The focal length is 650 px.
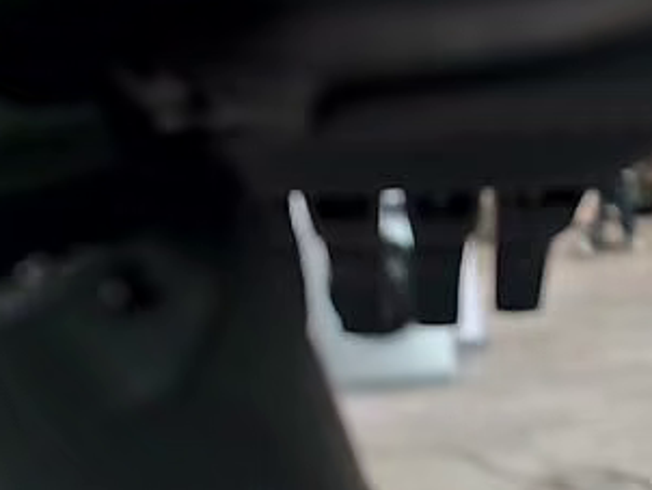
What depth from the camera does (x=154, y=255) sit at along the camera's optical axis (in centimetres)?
5.9

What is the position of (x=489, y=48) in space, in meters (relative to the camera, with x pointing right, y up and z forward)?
(0.014, 0.017, 0.057)

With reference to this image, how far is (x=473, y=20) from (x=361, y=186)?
2.2 centimetres

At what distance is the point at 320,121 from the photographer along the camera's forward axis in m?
0.064

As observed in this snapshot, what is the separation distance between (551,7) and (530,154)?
1.7cm

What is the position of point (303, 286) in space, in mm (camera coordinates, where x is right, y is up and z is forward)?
(-2, -4, 66)

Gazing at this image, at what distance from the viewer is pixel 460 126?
6.5cm

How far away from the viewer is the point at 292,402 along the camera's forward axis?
0.215 ft

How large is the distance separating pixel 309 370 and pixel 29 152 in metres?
0.031

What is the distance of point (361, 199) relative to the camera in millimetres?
98

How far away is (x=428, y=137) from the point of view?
0.065 m

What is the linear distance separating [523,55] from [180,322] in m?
0.038

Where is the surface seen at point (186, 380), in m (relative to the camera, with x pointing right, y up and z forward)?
(-0.012, -0.012, 0.061)

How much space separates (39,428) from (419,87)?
1.78 inches

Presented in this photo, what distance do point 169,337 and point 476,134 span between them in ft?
0.114

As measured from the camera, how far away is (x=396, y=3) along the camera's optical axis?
5.3 centimetres

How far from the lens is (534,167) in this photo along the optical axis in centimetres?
6.8

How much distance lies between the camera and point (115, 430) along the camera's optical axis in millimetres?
60
